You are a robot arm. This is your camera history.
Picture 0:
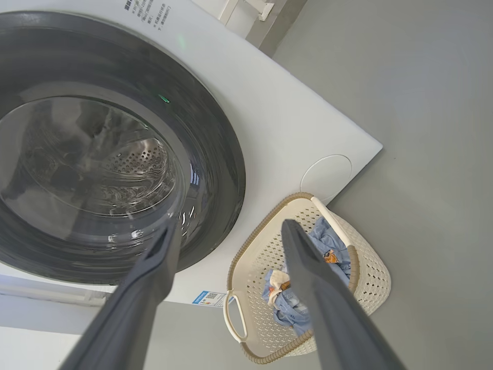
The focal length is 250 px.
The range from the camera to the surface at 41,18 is 0.236 meters.
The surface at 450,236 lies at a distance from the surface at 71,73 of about 0.552 meters.
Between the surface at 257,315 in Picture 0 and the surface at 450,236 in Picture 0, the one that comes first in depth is the surface at 450,236 in Picture 0.
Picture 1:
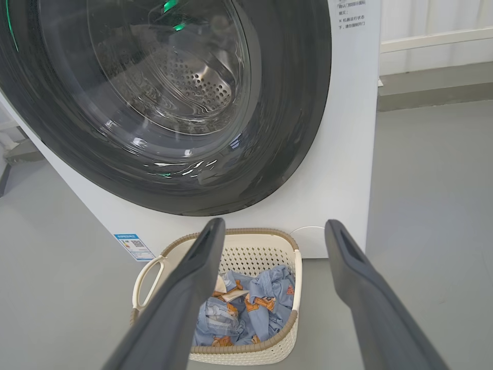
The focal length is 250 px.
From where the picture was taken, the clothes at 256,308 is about 0.426 meters away.
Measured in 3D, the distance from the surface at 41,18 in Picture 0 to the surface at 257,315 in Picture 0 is 0.566 meters.
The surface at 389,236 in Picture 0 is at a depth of 0.454 meters.
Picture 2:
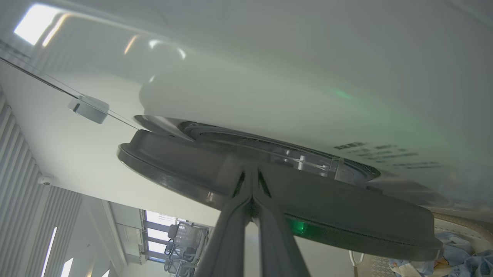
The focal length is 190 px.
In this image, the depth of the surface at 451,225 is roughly 0.355 meters.
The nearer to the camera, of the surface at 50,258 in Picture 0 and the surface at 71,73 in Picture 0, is the surface at 71,73 in Picture 0.
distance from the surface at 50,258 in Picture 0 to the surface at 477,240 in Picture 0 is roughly 0.681 meters
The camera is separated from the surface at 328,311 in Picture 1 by 0.477 meters.
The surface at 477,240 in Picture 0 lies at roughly 0.357 meters from the camera.
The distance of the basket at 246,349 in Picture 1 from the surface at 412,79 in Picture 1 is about 1.201 meters.
